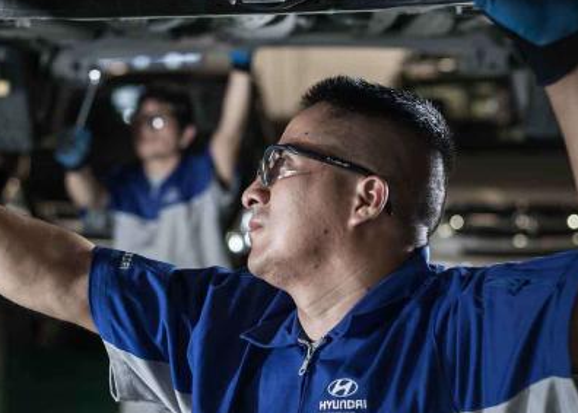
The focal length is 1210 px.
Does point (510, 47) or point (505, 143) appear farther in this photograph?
point (505, 143)

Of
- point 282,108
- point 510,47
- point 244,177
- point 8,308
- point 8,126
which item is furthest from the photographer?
point 282,108

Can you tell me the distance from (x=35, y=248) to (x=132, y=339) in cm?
23

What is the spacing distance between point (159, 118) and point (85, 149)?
0.34 metres

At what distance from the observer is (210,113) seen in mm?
6569

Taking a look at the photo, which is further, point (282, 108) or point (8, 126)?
point (282, 108)

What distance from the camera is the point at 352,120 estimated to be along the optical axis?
200 cm

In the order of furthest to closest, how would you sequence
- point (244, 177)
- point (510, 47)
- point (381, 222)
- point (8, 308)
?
1. point (8, 308)
2. point (244, 177)
3. point (510, 47)
4. point (381, 222)

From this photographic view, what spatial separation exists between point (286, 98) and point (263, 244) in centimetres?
1185

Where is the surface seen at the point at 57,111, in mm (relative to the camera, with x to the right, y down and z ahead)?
(-1096, -450, 5709)

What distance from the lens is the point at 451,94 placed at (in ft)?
28.0

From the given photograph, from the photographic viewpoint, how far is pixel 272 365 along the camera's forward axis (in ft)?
6.60

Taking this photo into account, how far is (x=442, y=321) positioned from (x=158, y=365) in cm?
50

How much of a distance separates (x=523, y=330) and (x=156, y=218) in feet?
10.4

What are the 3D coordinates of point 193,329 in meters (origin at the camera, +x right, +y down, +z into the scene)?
(-0.16, 0.21, 2.07)

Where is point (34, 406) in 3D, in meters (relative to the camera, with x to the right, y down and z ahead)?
(-1.28, 1.01, 6.06)

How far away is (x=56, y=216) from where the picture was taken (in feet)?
22.6

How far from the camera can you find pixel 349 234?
198 centimetres

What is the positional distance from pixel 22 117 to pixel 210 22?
1420mm

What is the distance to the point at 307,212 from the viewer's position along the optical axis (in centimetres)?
196

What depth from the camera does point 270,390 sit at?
6.53 feet

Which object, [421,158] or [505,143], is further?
[505,143]

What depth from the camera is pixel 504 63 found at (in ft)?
13.7
